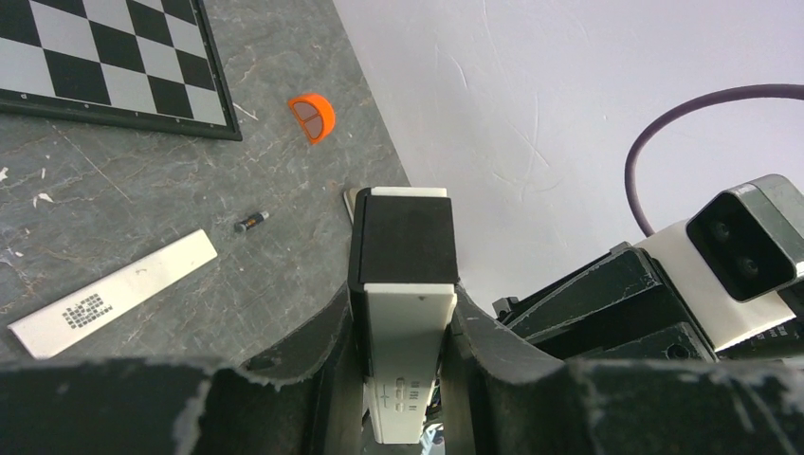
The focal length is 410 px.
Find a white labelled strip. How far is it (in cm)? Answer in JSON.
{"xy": [45, 334], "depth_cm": 24.8}
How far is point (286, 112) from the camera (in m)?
0.529
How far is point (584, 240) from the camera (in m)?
0.770
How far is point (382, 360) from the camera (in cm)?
11.2
